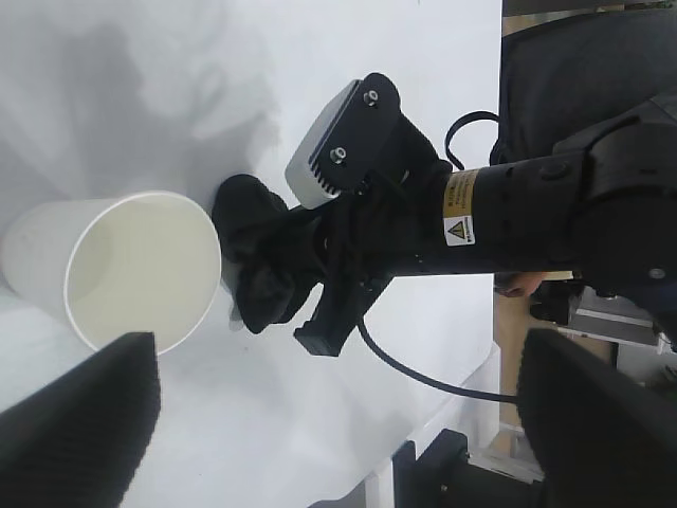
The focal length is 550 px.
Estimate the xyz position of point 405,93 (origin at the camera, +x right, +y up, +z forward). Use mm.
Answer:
(63, 145, 526)

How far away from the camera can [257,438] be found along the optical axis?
407 millimetres

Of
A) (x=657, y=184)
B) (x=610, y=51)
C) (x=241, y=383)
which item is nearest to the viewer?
(x=657, y=184)

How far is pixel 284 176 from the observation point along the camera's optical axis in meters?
0.394

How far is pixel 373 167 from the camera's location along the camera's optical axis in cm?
25.8

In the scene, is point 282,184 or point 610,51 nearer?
point 282,184

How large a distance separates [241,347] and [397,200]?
17.6 cm

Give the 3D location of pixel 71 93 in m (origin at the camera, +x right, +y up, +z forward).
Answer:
(-0.134, 0.072, 0.261)

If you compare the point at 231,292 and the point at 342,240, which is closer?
the point at 342,240

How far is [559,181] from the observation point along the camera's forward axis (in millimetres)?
234

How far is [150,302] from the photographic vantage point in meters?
0.253

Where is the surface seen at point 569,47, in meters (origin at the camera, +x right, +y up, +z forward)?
(0.360, 0.303, 0.834)

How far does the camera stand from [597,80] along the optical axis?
80.4 centimetres

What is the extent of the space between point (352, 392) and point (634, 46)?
67.1 centimetres

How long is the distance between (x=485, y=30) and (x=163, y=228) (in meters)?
0.552

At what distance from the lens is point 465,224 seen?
25.5 cm

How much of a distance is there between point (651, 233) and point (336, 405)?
0.353 meters

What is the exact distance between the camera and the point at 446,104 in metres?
0.603

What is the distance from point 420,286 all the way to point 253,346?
270 mm

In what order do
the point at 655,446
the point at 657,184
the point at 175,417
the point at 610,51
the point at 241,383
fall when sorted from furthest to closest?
1. the point at 610,51
2. the point at 241,383
3. the point at 175,417
4. the point at 657,184
5. the point at 655,446

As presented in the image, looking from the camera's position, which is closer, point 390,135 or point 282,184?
point 390,135

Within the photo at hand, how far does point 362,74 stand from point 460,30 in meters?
0.213

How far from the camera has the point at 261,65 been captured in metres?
0.364
